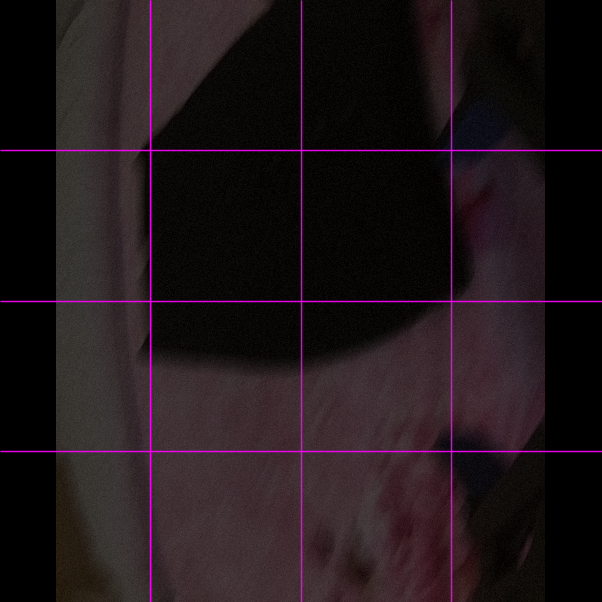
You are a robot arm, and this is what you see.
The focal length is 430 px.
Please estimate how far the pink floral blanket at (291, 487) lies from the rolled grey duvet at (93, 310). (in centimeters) 72.7
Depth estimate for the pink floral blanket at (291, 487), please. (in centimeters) 45.7
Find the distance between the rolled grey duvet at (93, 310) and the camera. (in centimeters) 95.6
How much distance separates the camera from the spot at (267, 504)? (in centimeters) 50.4
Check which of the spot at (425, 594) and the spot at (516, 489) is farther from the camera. spot at (425, 594)
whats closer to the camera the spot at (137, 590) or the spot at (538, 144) spot at (538, 144)
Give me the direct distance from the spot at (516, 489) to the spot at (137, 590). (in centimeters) 127.7
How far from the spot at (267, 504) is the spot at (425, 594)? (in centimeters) 25.8
